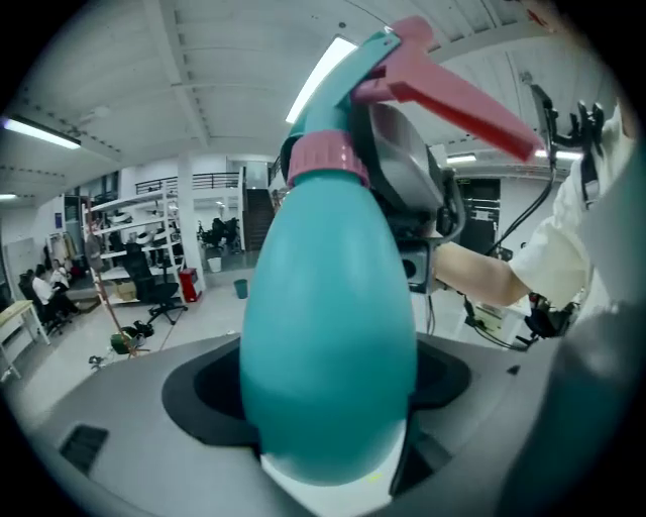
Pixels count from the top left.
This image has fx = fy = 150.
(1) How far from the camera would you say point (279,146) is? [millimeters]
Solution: The range from the camera to point (279,146) is 2775 millimeters.
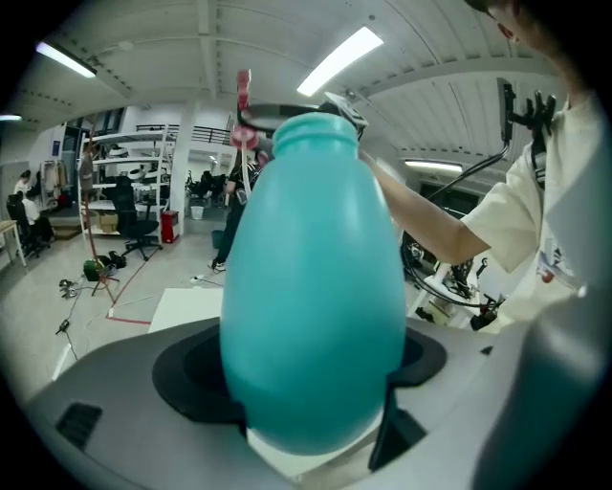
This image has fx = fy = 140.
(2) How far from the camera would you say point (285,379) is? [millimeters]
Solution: The range from the camera to point (285,379) is 100 millimeters.
